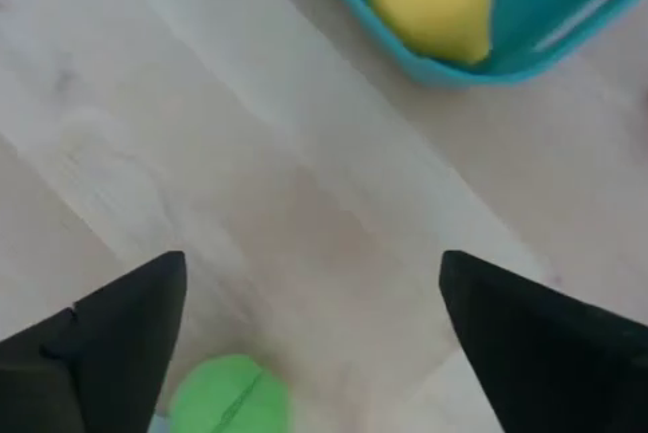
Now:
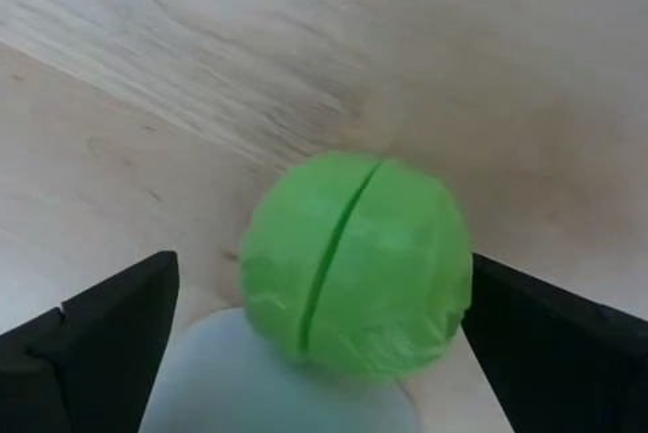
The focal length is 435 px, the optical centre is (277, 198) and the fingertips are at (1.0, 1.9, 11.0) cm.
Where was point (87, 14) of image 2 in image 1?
[134, 219]
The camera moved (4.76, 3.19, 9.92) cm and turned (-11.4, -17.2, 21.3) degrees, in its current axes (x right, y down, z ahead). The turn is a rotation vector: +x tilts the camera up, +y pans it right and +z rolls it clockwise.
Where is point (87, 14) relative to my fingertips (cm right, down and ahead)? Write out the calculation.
In image 1: (134, 219)
Lens distortion: small
Without the rotation = (134, 219) rotated by (11.4, 17.2, -21.3) degrees = (268, 159)
Shift in x = 268 - 87 = 181 px
Pixels from centre = 268 - 277 = -9 px
Depth = (focal length * move right - pixels from centre * move ahead) / shift = (435 * 4.76 - (-9) * 9.92) / 181 = (2070.6 - (-89.28)) / 181 = 2159.88 / 181 = 11.9 cm
Right of the camera = (x - centre x) * depth / focal length = (87 - 277) * 11.9 / 435 = -5.2 cm
Down from the camera = (y - centre y) * depth / focal length = (14 - 198) * 11.9 / 435 = -5.0 cm
Offset = (right, down, depth) - fingertips = (-5.2, -5.0, 11.9) - (1.0, 1.9, 11.0) = (-6.2, -6.9, 0.9) cm
Between the fingers? no
